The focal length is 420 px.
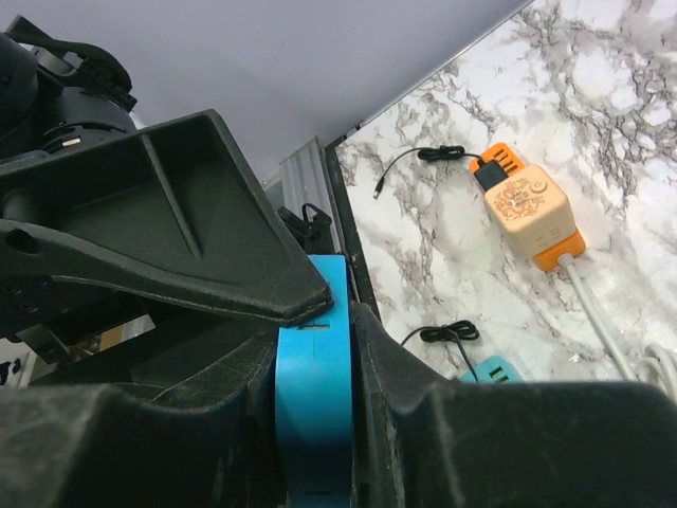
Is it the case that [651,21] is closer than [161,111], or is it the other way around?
[651,21]

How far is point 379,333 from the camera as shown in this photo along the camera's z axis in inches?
4.26

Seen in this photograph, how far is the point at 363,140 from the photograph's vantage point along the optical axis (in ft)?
2.287

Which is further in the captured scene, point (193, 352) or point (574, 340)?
point (574, 340)

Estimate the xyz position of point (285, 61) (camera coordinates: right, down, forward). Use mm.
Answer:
(-91, -314, 664)

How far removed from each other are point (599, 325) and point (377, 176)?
0.375m

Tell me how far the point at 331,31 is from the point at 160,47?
0.260 metres

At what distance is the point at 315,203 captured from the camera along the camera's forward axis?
69.4 centimetres

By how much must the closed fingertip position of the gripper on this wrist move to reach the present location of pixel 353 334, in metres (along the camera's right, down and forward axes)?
(0.009, 0.002, -0.037)

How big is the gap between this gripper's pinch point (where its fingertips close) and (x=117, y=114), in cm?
15.7

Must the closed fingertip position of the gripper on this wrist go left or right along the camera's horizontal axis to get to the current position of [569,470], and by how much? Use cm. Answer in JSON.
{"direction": "right", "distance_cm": 2.2}

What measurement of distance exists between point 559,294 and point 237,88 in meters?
0.572

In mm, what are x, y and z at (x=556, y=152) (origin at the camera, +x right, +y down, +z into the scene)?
(244, -118, 467)

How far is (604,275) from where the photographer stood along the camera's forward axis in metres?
0.383

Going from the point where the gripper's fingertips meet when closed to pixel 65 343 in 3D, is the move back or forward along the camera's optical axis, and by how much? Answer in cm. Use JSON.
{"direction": "forward", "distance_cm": 1.9}

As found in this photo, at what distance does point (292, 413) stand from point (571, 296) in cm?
38.0

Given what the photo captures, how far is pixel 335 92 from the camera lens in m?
0.718

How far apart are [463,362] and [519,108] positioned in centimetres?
33.0

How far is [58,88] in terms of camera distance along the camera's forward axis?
0.688 feet

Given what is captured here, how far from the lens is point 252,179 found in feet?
0.400

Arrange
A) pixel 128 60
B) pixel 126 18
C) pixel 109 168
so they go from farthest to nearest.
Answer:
1. pixel 128 60
2. pixel 126 18
3. pixel 109 168

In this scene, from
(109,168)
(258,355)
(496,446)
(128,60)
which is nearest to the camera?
(496,446)

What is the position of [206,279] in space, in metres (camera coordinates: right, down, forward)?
(-0.034, 0.006, 0.103)

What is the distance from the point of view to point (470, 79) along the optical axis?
1.983ft

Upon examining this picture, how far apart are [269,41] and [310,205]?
0.859 ft

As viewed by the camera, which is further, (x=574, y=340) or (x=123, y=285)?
(x=574, y=340)

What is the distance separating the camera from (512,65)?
0.566 m
